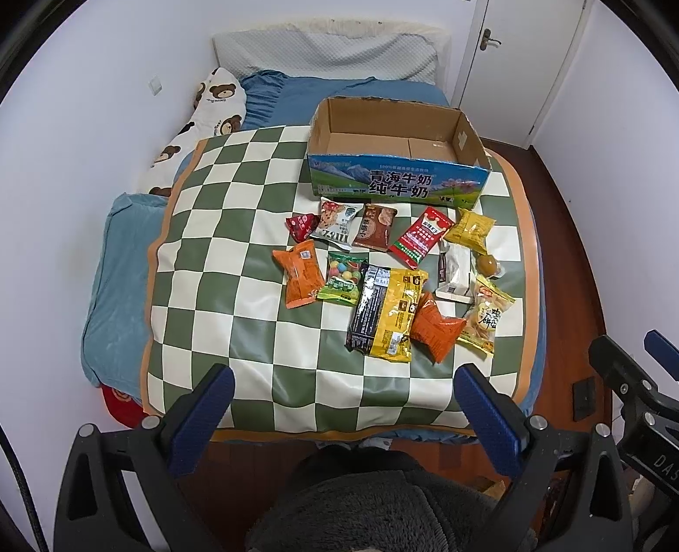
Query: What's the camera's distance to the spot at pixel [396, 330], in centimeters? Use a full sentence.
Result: The spot at pixel [396, 330] has a depth from the camera of 36.4 centimeters.
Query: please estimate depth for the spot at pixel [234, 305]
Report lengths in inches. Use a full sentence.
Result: The spot at pixel [234, 305] is at a depth of 15.6 inches.
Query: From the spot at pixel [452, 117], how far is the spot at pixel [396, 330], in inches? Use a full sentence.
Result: Going straight from the spot at pixel [452, 117] to the spot at pixel [396, 330] covers 18.3 inches.
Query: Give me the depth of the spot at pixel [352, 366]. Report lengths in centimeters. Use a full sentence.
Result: From the viewpoint of this photo, the spot at pixel [352, 366] is 37.6 centimeters away.
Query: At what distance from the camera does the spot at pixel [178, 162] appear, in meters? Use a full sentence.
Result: From the viewpoint of this photo, the spot at pixel [178, 162] is 0.949 meters away.
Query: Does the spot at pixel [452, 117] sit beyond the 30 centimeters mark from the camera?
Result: Yes
